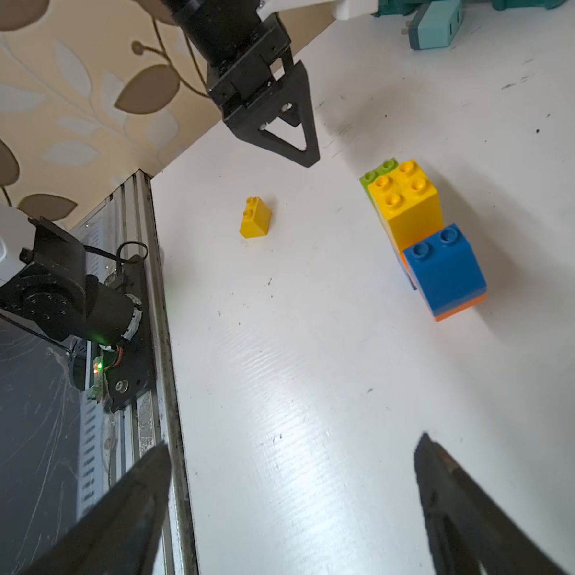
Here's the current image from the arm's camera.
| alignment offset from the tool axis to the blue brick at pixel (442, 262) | right: 86 mm, up: 18 mm |
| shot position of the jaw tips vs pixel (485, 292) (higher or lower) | lower |
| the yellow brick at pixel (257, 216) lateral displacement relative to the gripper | left: 34 mm |
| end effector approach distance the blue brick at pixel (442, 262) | 104 mm |
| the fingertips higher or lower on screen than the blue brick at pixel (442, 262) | lower |
